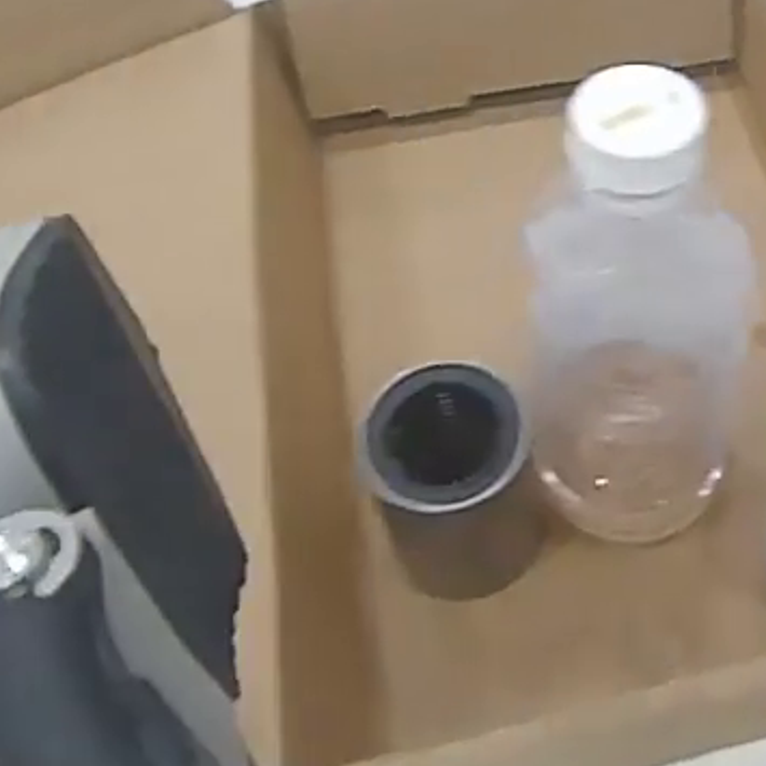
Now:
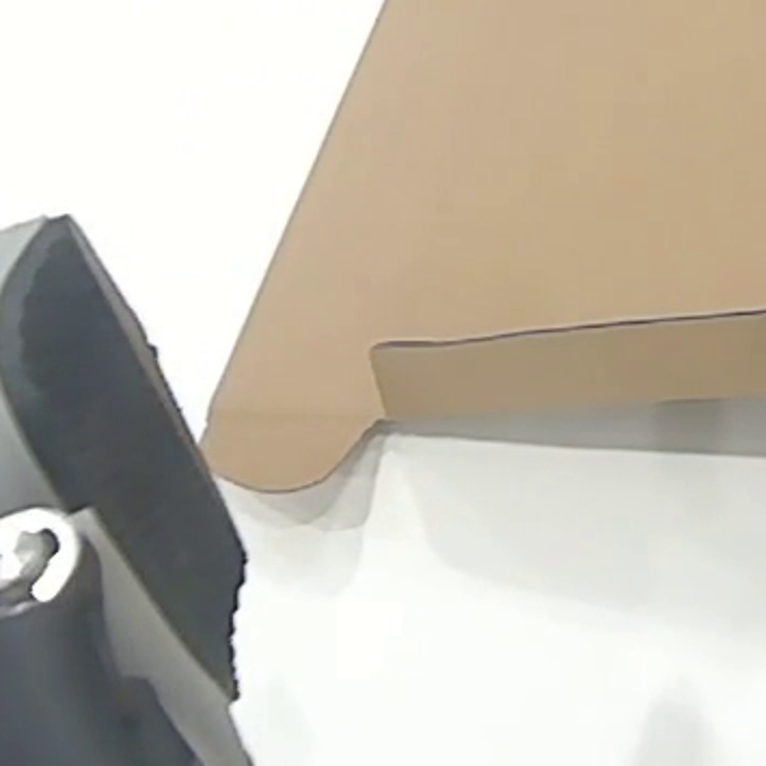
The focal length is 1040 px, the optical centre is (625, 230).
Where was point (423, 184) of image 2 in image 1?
out of view
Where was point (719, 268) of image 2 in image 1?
out of view
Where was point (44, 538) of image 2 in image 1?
on the gripper
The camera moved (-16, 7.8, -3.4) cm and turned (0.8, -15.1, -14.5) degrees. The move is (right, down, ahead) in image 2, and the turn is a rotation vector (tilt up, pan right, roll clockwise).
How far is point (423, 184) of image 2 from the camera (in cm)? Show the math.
In image 1: out of view, so can't triangulate
Depth ≈ 42.4 cm
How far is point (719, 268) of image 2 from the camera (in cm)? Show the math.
In image 1: out of view, so can't triangulate
Depth ≈ 35.3 cm
